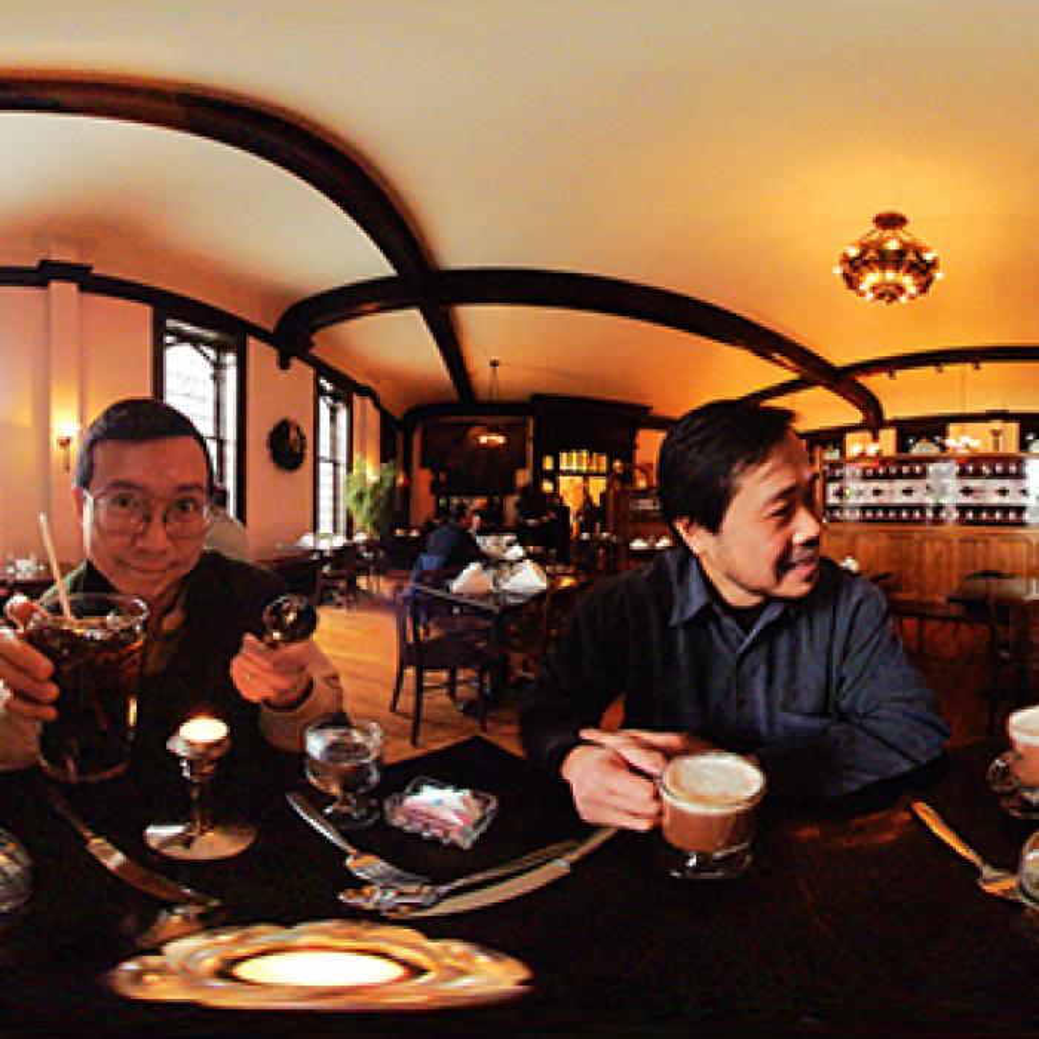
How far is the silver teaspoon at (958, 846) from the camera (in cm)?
70.4
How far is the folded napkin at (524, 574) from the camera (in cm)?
402.7
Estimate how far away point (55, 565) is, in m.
0.87
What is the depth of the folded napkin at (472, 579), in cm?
397.1
